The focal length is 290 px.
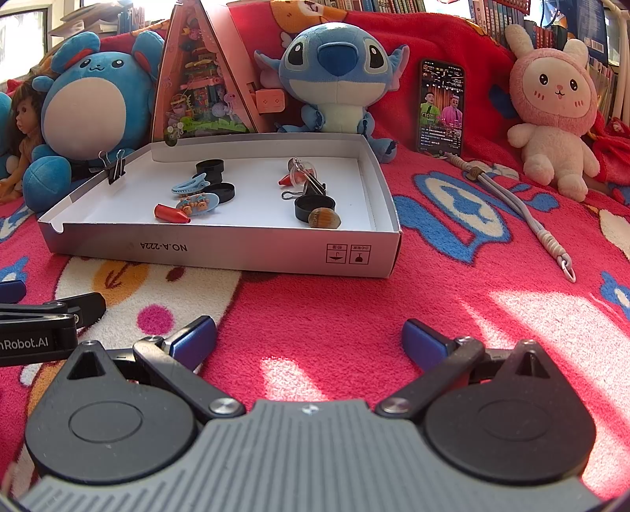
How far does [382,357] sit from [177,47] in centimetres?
40.5

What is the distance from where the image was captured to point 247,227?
0.538 feet

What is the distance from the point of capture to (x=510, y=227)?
23.2 centimetres

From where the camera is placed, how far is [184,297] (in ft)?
0.538

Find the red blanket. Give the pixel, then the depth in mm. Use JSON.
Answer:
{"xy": [354, 315], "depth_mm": 159}

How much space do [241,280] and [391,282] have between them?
0.094 metres

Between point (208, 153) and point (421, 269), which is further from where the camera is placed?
point (208, 153)

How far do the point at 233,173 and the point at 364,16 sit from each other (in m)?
0.336

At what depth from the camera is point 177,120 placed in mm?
351

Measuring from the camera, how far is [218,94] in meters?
0.332

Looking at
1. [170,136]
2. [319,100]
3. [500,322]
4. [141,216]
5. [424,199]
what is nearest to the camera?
[500,322]

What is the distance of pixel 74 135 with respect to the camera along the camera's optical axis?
28.3cm

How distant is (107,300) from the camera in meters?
0.156

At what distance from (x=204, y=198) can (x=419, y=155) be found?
30.3cm

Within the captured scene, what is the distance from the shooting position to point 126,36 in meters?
0.300

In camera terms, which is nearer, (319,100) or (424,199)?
(424,199)

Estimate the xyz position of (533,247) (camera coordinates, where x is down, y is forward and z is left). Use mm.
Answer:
(-3, 210, -201)

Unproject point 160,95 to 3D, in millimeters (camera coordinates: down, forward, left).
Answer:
(-211, 319, 205)
